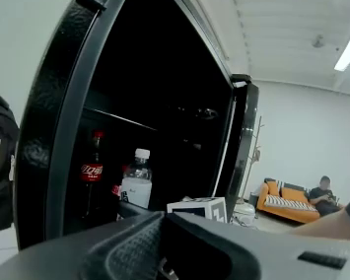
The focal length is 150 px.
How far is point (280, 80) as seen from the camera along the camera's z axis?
291.8 centimetres

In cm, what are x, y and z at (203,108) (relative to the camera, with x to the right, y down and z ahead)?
(7.2, -7.8, 36.4)

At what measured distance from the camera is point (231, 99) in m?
0.36

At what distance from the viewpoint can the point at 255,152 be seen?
2.53 metres

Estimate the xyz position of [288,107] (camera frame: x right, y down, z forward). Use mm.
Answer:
(2527, -712, 2857)

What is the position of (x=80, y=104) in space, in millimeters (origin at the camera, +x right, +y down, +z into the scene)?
(-66, -25, 90)

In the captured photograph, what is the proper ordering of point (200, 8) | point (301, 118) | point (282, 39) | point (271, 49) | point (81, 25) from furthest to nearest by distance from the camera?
point (301, 118)
point (271, 49)
point (282, 39)
point (200, 8)
point (81, 25)

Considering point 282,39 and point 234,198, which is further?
point 282,39

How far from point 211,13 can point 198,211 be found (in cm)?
236.7

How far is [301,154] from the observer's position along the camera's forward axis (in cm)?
261.8

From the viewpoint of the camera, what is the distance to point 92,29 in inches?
3.22

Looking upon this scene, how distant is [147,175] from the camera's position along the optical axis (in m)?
0.30

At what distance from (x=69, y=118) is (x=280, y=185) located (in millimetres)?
3574

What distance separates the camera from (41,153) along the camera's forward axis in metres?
0.08

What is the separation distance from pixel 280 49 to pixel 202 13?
175.5 cm

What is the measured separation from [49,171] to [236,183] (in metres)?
0.38

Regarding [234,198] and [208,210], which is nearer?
[208,210]

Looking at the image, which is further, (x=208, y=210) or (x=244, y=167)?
(x=244, y=167)

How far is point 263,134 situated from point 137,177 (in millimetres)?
3418

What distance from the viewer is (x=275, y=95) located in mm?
3017

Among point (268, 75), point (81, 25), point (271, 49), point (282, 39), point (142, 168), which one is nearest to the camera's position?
point (81, 25)

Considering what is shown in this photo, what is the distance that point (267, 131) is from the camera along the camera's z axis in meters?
3.00

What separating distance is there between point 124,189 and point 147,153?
88mm
